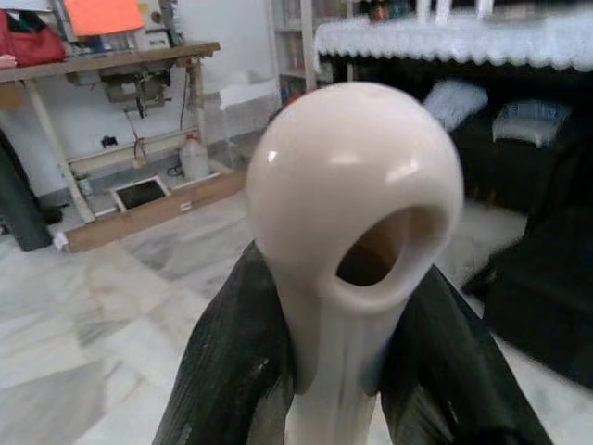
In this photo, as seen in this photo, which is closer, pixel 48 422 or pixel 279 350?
pixel 279 350

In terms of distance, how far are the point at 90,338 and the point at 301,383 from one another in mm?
1298

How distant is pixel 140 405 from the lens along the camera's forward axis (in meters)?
0.963

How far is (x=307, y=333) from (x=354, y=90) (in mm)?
40

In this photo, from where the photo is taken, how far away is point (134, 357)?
42.65 inches

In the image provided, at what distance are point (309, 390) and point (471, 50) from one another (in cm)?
138.9

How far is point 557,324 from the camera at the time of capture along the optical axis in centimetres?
88.4

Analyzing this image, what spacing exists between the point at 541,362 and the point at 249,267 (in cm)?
113.0

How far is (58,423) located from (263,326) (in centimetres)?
116.7

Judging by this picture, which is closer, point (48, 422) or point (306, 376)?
point (306, 376)

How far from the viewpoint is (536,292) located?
35.11 inches

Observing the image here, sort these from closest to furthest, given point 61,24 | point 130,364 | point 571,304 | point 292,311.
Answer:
point 292,311 → point 571,304 → point 130,364 → point 61,24

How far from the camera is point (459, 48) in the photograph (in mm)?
1235

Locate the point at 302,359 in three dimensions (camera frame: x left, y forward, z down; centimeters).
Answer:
(0.0, 6.9, 2.5)

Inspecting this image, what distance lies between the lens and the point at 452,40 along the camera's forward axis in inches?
48.82

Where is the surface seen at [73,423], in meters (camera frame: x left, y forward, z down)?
(0.564, 0.936, 0.501)

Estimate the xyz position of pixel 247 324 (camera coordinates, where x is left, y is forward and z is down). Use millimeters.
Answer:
(9, 63, 17)

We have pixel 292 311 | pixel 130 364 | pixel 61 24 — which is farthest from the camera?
pixel 61 24

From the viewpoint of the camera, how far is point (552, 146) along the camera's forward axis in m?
1.052

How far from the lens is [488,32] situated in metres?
1.156

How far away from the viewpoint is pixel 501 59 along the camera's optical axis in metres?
1.156

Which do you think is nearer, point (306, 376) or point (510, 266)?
point (306, 376)

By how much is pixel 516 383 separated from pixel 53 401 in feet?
4.036
